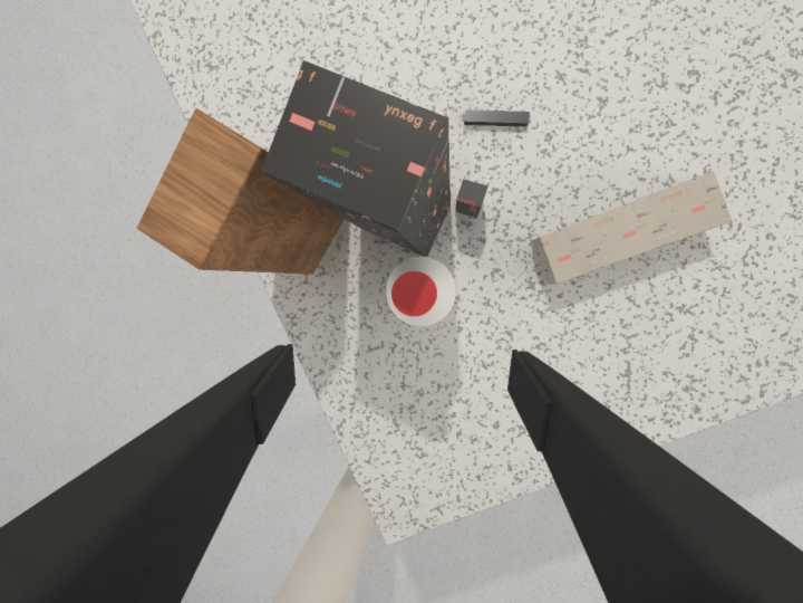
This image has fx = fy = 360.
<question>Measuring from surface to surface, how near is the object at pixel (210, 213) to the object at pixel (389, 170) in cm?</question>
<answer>1.9</answer>
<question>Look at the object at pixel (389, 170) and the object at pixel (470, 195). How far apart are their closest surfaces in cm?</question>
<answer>0.7</answer>
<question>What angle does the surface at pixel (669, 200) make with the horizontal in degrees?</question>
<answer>0</answer>
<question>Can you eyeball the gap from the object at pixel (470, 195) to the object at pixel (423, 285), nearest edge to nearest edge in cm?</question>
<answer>6.0</answer>
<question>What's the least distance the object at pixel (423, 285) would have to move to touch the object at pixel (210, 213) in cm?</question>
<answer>9.5</answer>
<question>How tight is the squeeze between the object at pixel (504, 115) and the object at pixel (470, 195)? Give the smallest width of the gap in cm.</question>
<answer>7.2</answer>
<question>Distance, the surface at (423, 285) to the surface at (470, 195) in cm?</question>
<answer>14.2</answer>
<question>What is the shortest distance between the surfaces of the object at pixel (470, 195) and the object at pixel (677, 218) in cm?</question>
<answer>6.2</answer>
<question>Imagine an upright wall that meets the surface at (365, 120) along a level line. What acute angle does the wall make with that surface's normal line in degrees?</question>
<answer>0</answer>
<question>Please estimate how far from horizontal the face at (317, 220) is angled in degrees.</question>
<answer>90</answer>
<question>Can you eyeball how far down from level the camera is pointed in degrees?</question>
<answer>81</answer>
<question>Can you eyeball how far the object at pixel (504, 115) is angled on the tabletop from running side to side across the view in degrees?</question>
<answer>5</answer>
